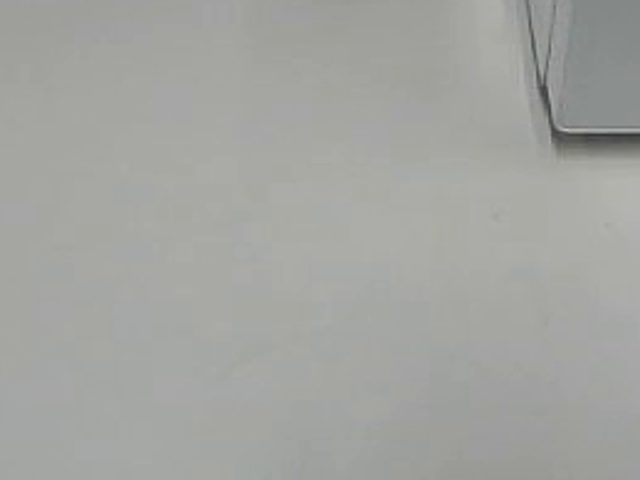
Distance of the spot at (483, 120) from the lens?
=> 54.0cm
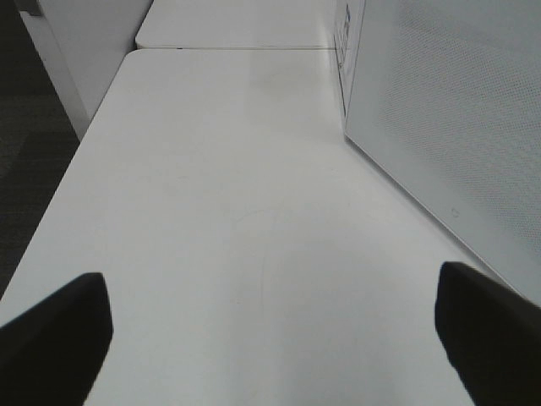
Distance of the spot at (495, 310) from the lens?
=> 9.3cm
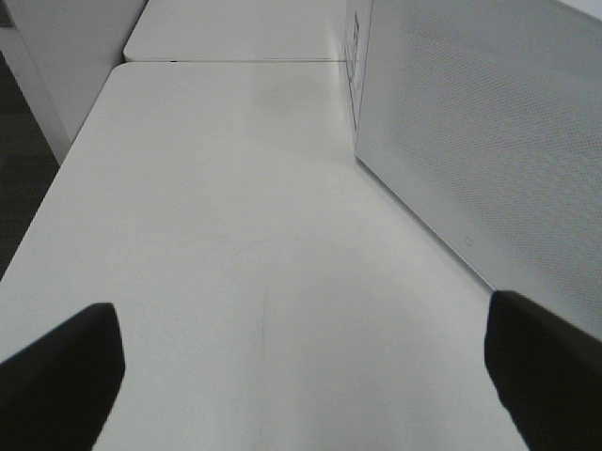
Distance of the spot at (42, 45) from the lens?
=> 52.2cm
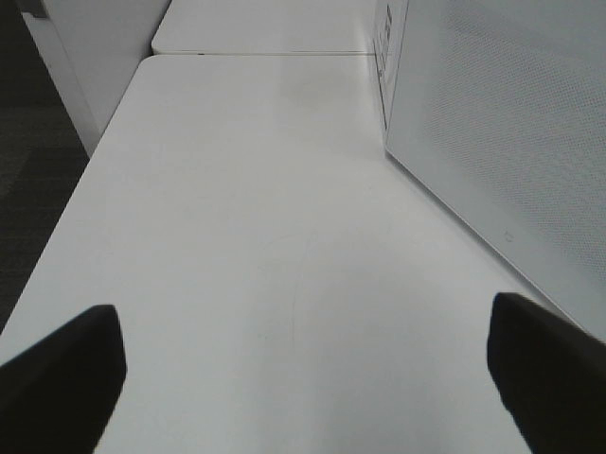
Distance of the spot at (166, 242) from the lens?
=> 46.6cm
